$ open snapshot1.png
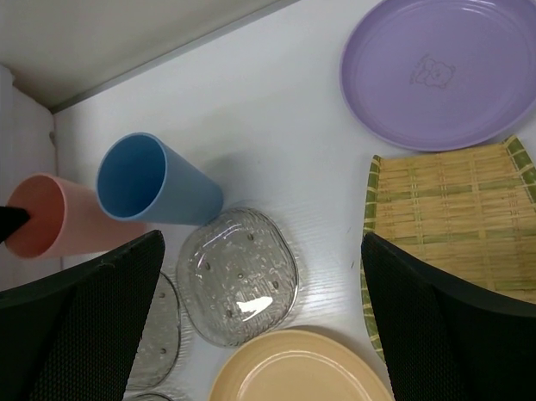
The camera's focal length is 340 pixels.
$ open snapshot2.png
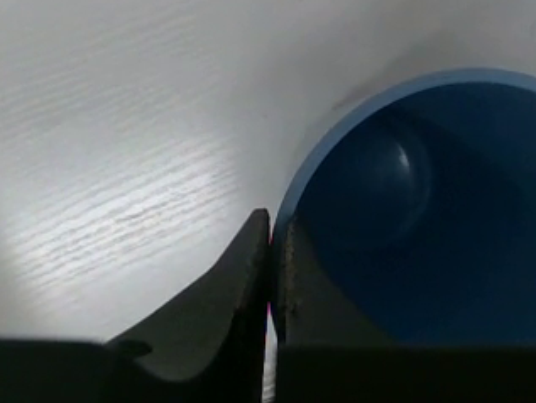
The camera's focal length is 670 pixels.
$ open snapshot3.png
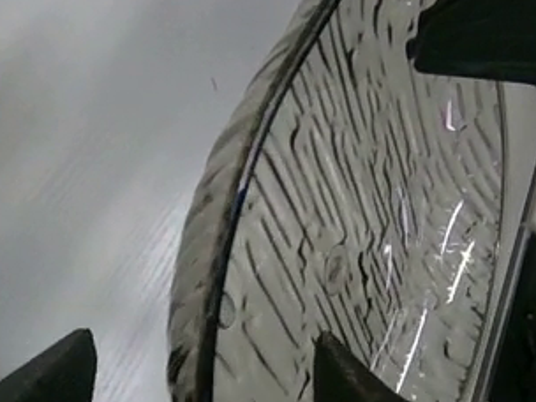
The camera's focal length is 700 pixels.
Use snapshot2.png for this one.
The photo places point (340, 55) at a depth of 289 mm.
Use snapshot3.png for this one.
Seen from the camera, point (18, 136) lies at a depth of 333 mm.
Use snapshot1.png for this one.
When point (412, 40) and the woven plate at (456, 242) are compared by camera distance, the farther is point (412, 40).
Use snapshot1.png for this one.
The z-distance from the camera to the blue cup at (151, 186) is 393 mm.
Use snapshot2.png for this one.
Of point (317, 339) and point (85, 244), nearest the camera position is point (317, 339).
